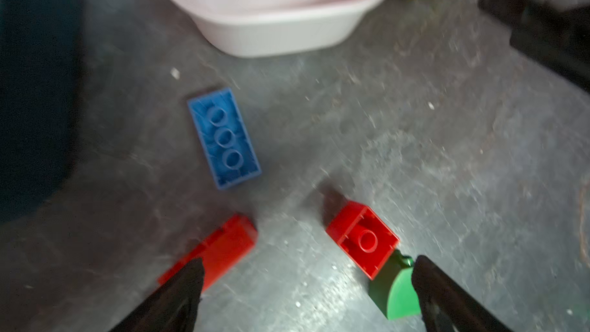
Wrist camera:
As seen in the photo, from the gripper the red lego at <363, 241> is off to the right.
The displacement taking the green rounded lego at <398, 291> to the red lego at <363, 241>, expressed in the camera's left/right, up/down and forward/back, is 2.6 centimetres left, 3.5 centimetres up and 0.4 centimetres back.
